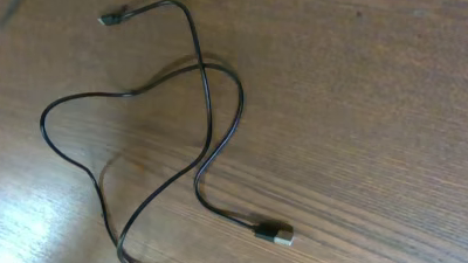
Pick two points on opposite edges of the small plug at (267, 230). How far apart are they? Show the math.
True size ≈ 3.1 cm
Edge pixels: (254, 227), (293, 236)
Apparent size = √((293 − 254)² + (236 − 227)²) = 40 px
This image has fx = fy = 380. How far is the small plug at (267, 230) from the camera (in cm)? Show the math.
Depth = focal length × true size ÷ apparent size = 380 × 3.1 ÷ 40 = 29.4 cm
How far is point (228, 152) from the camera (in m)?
0.31
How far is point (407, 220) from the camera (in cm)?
26.3
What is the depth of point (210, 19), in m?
0.30
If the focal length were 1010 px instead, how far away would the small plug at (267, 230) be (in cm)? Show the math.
Depth = focal length × true size ÷ apparent size = 1010 × 3.1 ÷ 40 = 78.3 cm
